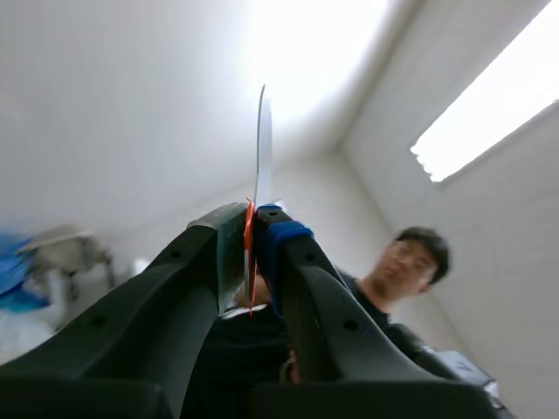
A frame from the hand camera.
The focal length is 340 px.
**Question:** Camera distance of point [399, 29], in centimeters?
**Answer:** About 175 centimeters.

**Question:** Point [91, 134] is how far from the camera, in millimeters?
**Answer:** Around 1411 millimeters.

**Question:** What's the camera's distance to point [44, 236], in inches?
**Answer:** 75 inches from the camera.

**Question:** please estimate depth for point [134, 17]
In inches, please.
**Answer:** Looks like 42 inches.

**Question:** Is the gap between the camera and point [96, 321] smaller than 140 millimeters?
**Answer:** yep

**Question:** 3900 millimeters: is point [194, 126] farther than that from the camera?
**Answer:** nope

